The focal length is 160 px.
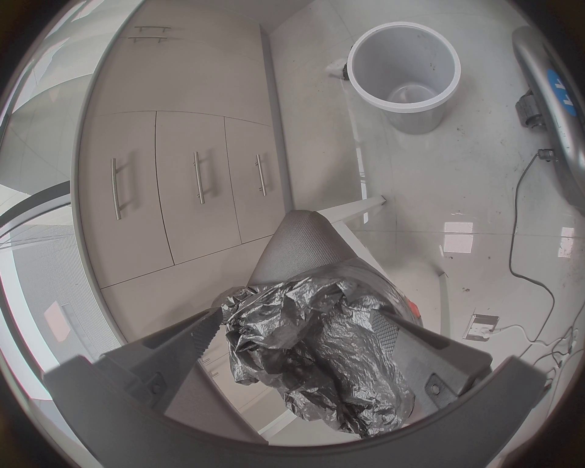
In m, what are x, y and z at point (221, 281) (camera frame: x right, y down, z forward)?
(-0.230, 0.155, 0.470)

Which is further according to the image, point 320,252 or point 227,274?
point 227,274

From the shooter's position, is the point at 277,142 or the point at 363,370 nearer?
the point at 363,370

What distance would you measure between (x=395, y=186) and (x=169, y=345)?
1.925 feet

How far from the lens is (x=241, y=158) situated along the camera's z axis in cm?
50.6

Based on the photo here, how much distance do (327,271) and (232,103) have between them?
660mm

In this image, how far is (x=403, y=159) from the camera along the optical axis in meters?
0.402

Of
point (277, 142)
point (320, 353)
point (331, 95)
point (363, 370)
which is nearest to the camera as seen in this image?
point (363, 370)

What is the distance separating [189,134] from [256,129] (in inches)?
10.41

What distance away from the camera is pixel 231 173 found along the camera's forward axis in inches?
19.05

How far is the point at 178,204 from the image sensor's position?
37.1 centimetres

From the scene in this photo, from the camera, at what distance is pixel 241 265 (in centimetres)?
52.4

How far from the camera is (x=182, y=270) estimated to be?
1.257 feet

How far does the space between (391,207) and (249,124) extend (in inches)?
23.36

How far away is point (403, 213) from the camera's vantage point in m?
0.444

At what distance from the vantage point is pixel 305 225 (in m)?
0.162

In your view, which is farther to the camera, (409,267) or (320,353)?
(409,267)

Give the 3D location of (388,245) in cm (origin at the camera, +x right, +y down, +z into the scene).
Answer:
(33.8, 4.1, 50.1)

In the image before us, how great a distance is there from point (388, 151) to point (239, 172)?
0.500 meters

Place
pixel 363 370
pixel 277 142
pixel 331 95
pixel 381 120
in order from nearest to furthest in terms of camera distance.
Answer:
pixel 363 370 < pixel 381 120 < pixel 331 95 < pixel 277 142

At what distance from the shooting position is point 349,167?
0.536m

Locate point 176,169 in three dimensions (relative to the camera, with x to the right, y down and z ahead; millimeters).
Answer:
(-321, -178, 358)

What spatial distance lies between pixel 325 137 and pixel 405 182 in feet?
1.151
